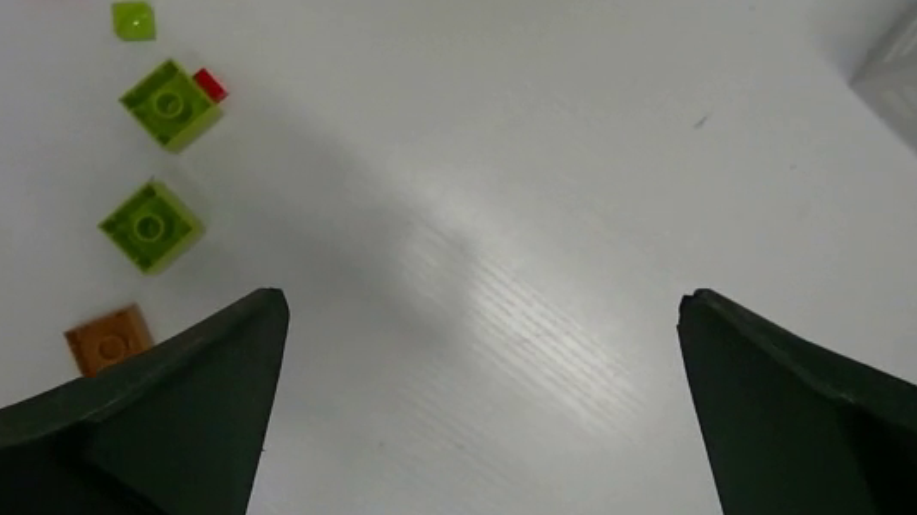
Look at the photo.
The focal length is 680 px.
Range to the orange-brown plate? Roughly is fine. ~0.32 metres
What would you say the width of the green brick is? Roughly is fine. ~0.03 metres
